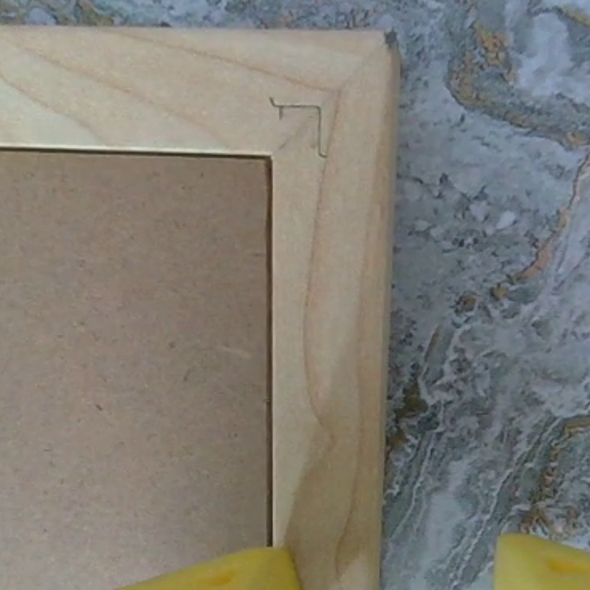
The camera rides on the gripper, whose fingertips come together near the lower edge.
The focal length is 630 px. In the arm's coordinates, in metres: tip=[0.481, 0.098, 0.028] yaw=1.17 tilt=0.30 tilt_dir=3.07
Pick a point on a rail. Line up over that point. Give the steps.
Rail: pixel (332, 268)
Spot straight below the gripper: (390, 556)
Error right in the picture ≈ -0.008 m
Error up in the picture ≈ 0.044 m
Picture right, in the arm's axes = (cos(yaw), sin(yaw)) = (cos(1.17), sin(1.17)) = (0.390, 0.921)
Picture up, in the arm's axes = (-sin(yaw), cos(yaw)) = (-0.921, 0.390)
Move = error right · picture right + error up · picture up = -0.008 · (0.390, 0.921) + 0.044 · (-0.921, 0.390) = (-0.044, 0.010) m
New position = tip + move = (0.481, 0.098) + (-0.044, 0.010) = (0.437, 0.108) m
Length of the move = √((-0.044)² + 0.010²) = 0.045 m
Already lined up (within 0.02 m)? 0.045 ≥ 0.02, so no
